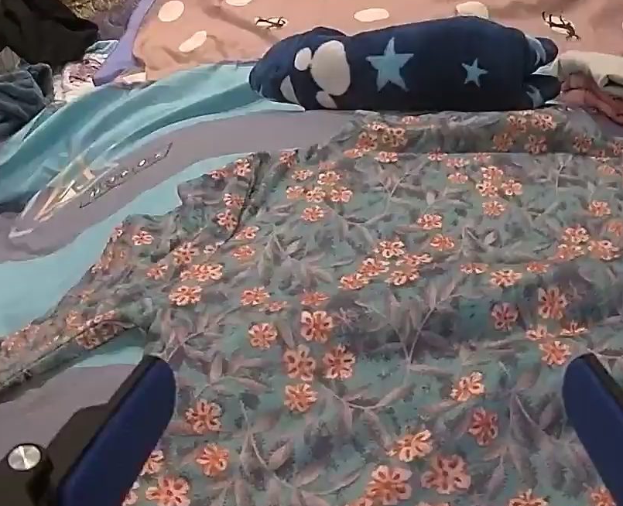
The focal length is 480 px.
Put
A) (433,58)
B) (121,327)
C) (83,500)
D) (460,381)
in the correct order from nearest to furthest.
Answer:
1. (83,500)
2. (460,381)
3. (121,327)
4. (433,58)

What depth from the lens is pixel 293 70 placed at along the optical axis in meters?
0.558

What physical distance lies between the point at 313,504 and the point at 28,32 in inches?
48.41

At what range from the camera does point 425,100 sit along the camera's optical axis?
1.524 feet

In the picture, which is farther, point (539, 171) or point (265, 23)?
point (265, 23)

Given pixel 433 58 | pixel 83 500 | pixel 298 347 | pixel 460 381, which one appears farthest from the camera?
pixel 433 58

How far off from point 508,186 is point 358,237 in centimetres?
13.4

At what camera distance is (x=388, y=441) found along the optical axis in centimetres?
21.4

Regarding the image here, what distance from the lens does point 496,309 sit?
0.255 meters

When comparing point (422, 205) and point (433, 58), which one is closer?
point (422, 205)

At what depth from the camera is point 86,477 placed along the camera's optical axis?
0.243ft

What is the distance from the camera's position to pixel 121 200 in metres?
0.535

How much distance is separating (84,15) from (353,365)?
131.0cm

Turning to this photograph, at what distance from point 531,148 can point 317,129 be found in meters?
0.221

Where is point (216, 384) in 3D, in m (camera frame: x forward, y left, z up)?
(0.248, 0.052, -0.071)

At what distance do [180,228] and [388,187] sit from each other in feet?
0.560

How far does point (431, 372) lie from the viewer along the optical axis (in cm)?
24.1

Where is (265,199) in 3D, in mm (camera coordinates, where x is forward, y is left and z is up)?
(394, 38, 44)

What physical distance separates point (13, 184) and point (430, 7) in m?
0.867

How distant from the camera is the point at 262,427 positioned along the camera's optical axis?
0.762 feet

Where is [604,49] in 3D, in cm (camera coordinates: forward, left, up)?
(75.5, -57.8, 40.5)

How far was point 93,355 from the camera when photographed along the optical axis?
0.998 feet

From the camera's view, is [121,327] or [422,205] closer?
[121,327]
